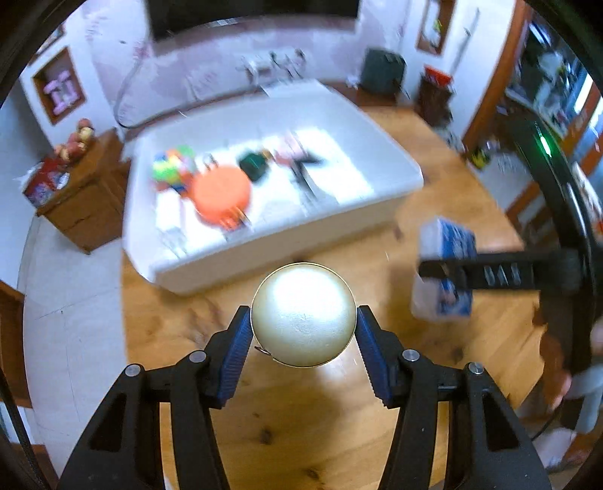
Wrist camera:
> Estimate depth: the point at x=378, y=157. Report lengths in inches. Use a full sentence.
The camera is separated from the point at x=378, y=157 by 10.8 in.
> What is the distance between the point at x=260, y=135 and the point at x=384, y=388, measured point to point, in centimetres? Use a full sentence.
Measured in 3D, the distance from the point at x=260, y=135 to the point at x=384, y=388 is 38.2 cm.
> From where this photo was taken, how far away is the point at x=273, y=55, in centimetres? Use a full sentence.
Relative to the camera, the point at x=273, y=55 sits at a depth of 91.1 cm.
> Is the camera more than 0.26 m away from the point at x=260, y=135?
yes
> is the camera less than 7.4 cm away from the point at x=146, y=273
no
